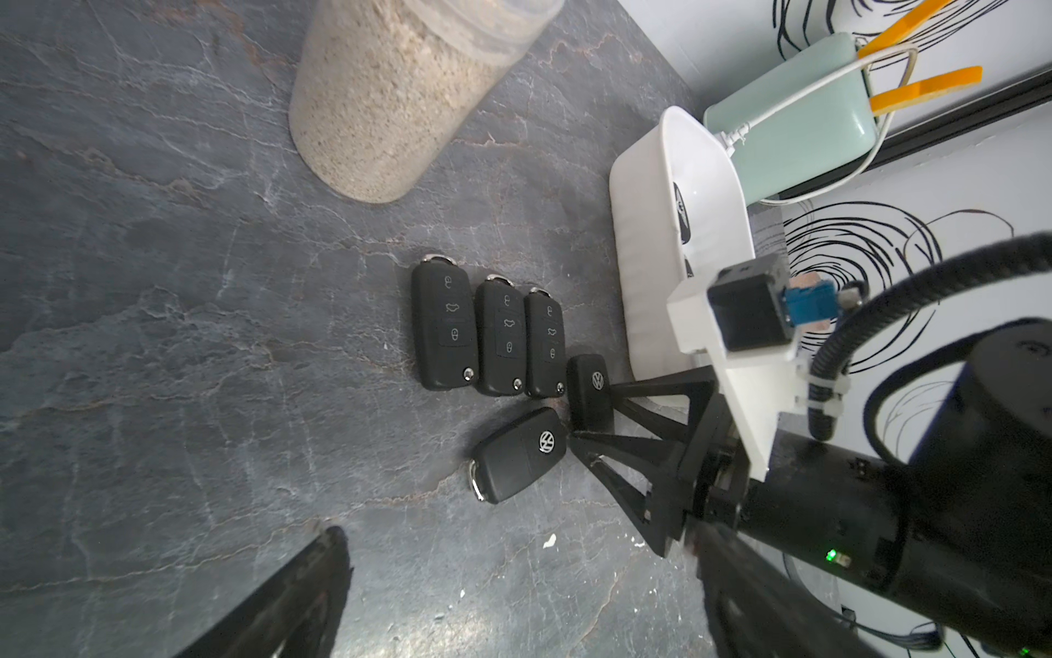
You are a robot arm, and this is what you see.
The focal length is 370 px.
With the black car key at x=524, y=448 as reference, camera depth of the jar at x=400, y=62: closer.
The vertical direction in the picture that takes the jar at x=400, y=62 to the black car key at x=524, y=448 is down.
